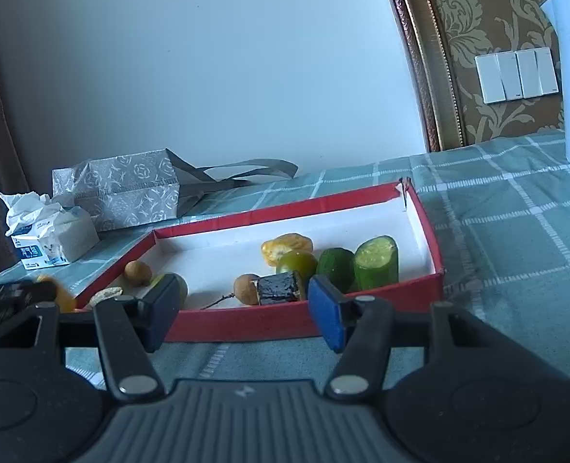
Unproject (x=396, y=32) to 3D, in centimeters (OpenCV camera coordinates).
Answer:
(21.6, -35.6, 56.6)

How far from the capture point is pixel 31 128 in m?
0.955

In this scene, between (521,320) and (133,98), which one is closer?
(521,320)

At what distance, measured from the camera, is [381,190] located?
0.380m

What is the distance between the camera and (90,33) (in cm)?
77.7

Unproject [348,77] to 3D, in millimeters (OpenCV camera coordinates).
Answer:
(138, -312, 687)

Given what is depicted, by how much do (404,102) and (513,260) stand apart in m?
0.522

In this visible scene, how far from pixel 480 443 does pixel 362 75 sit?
73.5 cm

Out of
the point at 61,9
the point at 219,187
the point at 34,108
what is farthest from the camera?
the point at 34,108

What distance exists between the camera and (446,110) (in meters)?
0.586

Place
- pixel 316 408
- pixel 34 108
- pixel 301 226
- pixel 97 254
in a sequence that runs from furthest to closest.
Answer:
pixel 34 108, pixel 97 254, pixel 301 226, pixel 316 408

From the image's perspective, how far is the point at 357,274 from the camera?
9.91 inches

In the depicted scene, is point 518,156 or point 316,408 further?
point 518,156

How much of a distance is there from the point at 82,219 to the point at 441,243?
1.741 feet

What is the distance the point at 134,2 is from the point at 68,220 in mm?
605

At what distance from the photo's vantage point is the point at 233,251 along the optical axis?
0.399 metres

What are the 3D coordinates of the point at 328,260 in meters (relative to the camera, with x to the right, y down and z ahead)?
(0.033, 0.022, 0.272)

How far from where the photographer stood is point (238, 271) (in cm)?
35.1

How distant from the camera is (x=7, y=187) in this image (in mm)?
966

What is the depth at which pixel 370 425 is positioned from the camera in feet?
0.166

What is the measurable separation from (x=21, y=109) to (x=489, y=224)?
4.331 ft

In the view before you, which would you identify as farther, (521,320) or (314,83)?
(314,83)

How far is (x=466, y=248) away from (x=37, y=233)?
584 millimetres
